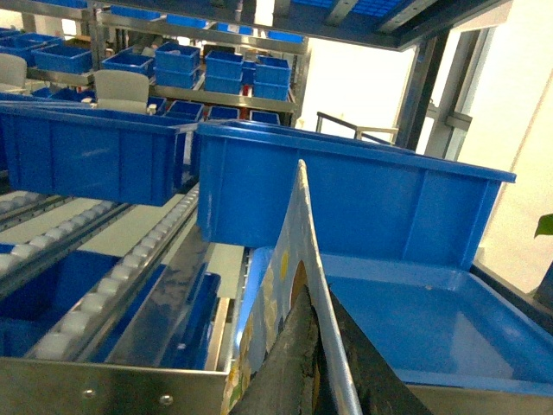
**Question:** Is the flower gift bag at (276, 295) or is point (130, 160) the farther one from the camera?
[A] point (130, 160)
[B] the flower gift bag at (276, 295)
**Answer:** [A]

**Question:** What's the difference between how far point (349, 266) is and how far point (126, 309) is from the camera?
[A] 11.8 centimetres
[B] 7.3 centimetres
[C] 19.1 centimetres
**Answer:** [B]

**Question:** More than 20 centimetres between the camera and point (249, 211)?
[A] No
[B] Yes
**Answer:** [B]

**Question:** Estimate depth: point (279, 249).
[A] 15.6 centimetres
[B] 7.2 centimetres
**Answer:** [A]

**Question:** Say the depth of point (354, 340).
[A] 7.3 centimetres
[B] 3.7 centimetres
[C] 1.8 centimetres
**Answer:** [A]

